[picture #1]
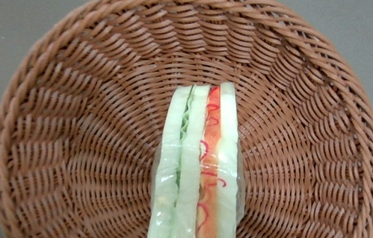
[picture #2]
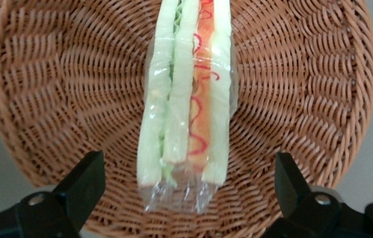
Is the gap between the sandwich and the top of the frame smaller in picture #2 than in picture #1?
yes
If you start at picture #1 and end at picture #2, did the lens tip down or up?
down
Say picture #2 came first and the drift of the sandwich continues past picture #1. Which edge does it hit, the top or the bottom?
the bottom
